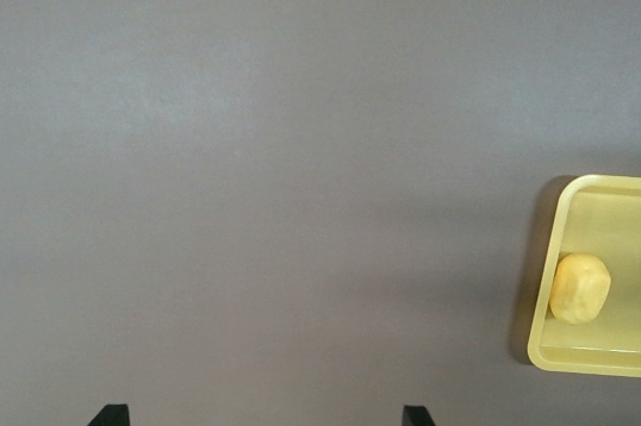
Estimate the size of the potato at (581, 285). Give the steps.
True size ≈ 8.5 cm
Edges: (572, 322), (589, 254)
Size in pixels = √((589 − 572)² + (322 − 254)²) = 70 px
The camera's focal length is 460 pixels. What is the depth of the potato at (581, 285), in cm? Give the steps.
Depth = focal length × true size ÷ size in pixels = 460 × 8.5 ÷ 70 = 55.9 cm
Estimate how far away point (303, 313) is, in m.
0.612
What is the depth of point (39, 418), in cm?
66.7
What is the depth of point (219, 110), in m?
0.553
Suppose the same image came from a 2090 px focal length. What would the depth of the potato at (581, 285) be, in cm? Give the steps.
Depth = focal length × true size ÷ size in pixels = 2090 × 8.5 ÷ 70 = 253.8 cm
